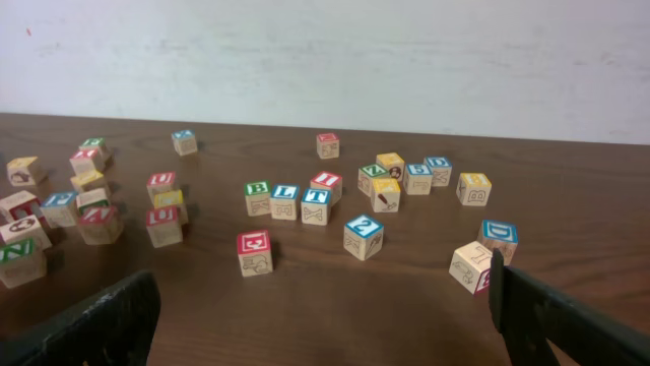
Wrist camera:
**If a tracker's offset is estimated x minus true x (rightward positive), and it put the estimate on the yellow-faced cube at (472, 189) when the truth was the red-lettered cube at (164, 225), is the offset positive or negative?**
positive

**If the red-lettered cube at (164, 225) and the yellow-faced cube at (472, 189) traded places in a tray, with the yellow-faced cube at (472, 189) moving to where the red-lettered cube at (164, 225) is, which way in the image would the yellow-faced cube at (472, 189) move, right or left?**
left

